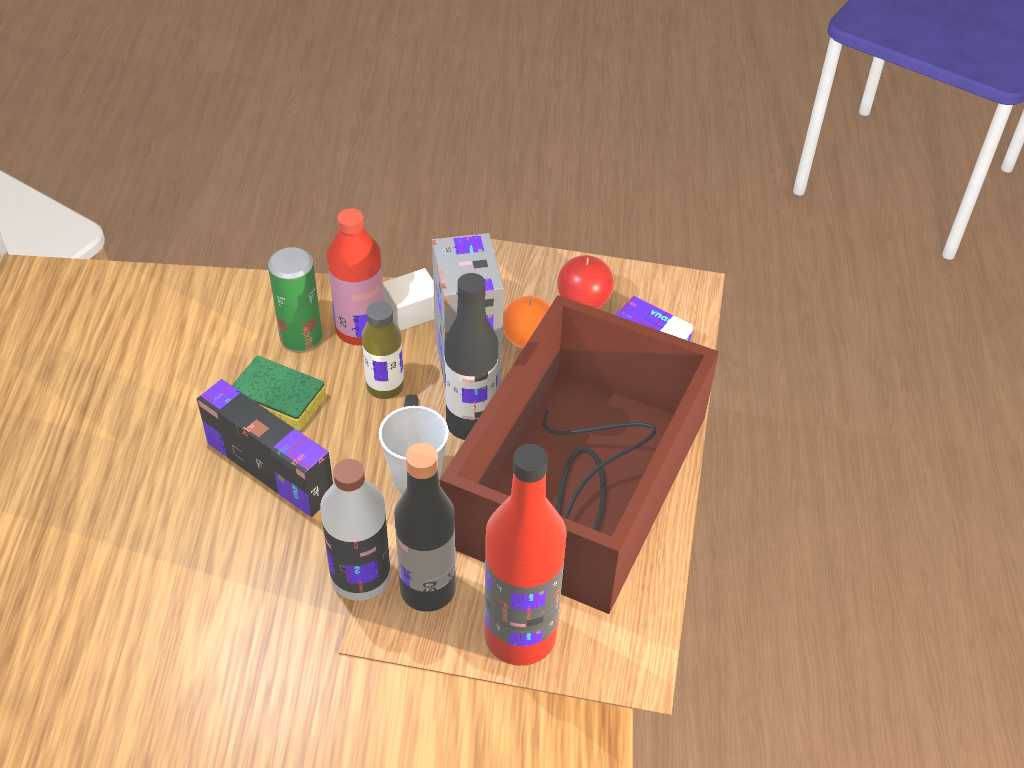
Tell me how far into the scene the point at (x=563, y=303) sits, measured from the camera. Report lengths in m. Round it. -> Approx. 1.5 m
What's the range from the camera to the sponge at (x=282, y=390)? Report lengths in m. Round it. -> Approx. 1.5 m
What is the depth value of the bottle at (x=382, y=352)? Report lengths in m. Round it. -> Approx. 1.5 m
